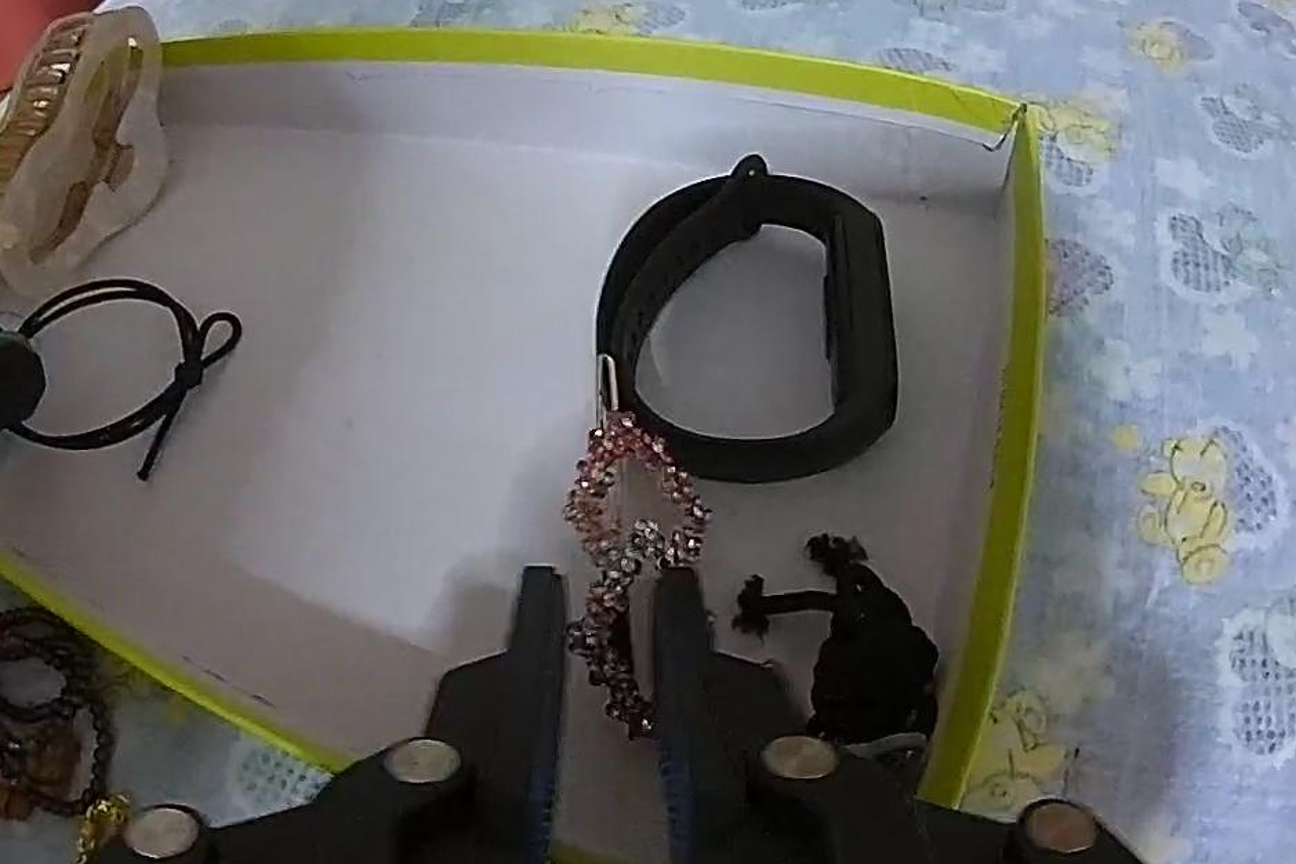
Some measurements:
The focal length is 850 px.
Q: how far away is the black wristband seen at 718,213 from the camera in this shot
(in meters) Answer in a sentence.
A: The estimated depth of the black wristband seen at 718,213 from the camera is 0.163 m.
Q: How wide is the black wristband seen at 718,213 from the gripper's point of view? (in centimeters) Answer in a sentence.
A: The width of the black wristband seen at 718,213 is 5.3 cm.
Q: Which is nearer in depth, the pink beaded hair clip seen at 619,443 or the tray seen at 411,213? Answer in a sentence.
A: Of the two, the pink beaded hair clip seen at 619,443 and the tray seen at 411,213, the one nearest the camera is the pink beaded hair clip.
